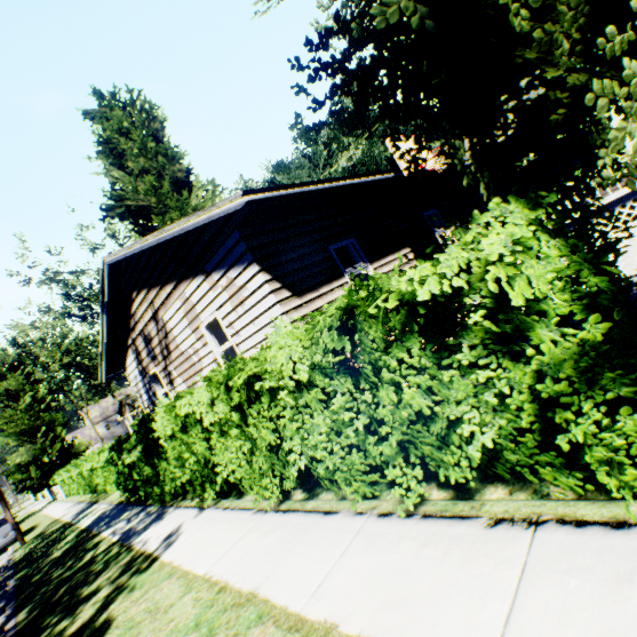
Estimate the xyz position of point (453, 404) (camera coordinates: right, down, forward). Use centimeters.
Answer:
(109, 68, 298)

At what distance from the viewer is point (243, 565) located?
4551mm

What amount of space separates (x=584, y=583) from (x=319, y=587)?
2161 mm

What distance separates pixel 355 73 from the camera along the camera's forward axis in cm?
283

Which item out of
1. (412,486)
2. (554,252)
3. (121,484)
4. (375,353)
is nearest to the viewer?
(554,252)

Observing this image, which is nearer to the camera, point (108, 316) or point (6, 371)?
point (108, 316)

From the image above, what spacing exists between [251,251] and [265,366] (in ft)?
9.31

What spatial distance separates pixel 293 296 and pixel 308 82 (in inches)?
179

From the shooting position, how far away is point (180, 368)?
10848mm

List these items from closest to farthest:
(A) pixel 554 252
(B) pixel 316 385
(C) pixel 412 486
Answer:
(A) pixel 554 252
(C) pixel 412 486
(B) pixel 316 385

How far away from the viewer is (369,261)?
9081 mm

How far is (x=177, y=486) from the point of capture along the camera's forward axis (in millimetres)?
9012

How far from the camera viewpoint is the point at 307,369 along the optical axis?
4128 millimetres

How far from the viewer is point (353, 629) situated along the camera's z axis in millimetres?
2790

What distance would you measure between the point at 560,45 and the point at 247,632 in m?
4.96

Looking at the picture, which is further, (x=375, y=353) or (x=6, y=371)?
(x=6, y=371)

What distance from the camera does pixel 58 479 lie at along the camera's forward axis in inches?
1104

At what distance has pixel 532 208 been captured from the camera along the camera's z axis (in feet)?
8.09

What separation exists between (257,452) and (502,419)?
3768mm

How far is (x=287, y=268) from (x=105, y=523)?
33.8 feet

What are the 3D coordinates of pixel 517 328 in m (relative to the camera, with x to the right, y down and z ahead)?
(1.43, 0.07, 2.64)

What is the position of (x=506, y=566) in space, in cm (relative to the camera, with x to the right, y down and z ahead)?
(127, 168, 257)

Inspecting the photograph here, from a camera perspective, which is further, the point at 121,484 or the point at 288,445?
the point at 121,484
